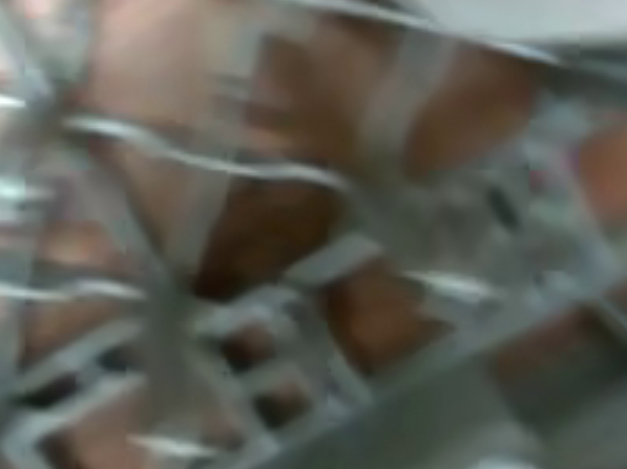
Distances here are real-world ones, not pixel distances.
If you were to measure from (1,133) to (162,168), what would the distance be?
0.038 meters

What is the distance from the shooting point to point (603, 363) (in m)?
0.244

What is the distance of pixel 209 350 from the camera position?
252 millimetres

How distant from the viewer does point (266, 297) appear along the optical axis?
25.0 cm

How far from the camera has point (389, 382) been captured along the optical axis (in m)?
0.260

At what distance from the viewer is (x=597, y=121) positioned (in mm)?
247

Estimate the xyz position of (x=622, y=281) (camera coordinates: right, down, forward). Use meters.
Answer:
(0.071, 0.012, 0.260)

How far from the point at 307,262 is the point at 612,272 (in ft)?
0.232

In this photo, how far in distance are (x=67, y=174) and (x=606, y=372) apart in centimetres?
12.8

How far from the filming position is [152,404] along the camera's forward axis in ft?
0.589

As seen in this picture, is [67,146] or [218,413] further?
[218,413]

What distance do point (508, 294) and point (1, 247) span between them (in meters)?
0.122

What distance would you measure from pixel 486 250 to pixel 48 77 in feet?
0.361

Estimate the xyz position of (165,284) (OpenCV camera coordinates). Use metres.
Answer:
(-0.035, 0.012, 0.239)

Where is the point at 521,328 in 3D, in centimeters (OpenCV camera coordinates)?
(4.9, 2.3, 25.9)

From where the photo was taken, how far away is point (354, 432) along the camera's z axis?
24.7 centimetres

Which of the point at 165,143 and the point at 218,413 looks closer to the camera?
the point at 165,143

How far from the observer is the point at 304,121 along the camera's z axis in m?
0.252

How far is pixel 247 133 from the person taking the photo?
0.819ft

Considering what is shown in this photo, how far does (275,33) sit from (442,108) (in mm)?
44
